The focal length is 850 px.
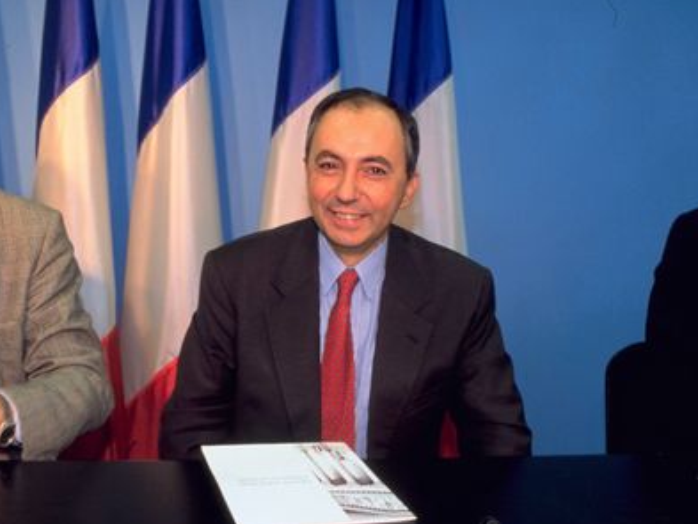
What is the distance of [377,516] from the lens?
4.11 ft

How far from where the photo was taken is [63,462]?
4.83 feet

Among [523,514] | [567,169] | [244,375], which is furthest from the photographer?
[567,169]

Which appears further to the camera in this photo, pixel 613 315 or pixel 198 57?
pixel 613 315

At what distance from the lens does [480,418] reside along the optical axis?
202 cm

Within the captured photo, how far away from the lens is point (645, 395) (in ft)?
7.41

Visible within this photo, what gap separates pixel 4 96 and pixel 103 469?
217cm

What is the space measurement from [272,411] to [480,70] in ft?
6.38

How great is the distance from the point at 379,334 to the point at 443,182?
1.20 meters

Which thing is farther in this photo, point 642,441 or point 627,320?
point 627,320

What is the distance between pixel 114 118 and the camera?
324 cm

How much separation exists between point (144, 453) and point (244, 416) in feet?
3.37

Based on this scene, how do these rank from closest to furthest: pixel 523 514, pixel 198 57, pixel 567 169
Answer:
pixel 523 514 < pixel 198 57 < pixel 567 169

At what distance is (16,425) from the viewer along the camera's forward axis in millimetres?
1625

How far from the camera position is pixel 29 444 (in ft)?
5.37

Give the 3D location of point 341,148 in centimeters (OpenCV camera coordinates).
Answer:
(-2, -28, 212)

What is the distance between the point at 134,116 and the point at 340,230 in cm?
147

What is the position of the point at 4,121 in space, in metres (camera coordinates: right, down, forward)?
(-1.31, -0.53, 3.18)

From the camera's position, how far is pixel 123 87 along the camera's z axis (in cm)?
324

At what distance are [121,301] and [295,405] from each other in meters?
1.51

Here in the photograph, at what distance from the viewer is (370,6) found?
11.0ft

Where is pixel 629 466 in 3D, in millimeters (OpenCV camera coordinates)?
(519, 379, 1596)
